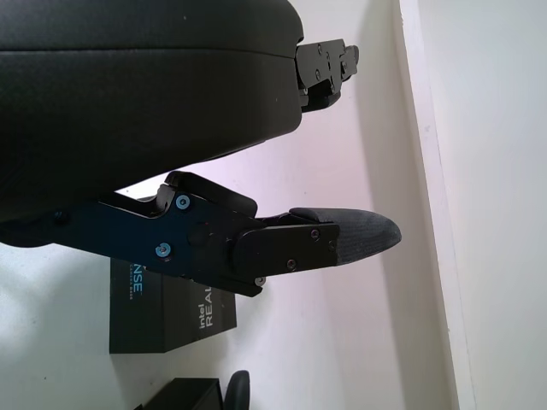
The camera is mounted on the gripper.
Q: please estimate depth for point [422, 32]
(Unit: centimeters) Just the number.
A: 44.8
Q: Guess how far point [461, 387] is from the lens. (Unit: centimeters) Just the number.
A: 42.5
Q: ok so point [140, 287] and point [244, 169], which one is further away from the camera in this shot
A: point [244, 169]
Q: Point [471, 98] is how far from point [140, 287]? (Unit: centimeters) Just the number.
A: 46.1
